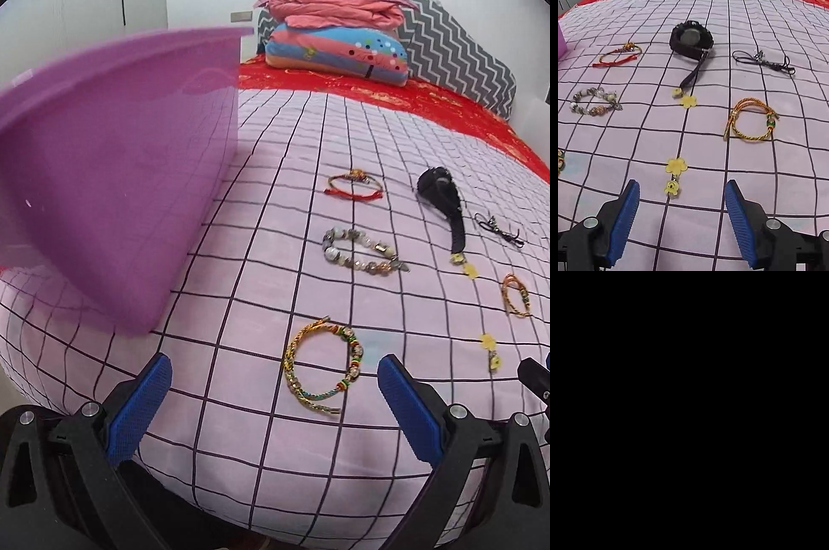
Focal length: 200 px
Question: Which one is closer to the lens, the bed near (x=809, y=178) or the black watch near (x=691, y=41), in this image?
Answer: The bed

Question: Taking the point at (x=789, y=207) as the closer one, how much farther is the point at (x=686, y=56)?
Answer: 0.129 meters

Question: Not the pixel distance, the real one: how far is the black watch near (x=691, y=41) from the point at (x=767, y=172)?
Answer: 0.224 meters

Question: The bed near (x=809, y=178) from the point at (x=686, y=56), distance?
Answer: 0.235 meters

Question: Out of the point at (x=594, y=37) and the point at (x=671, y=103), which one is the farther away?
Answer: The point at (x=594, y=37)

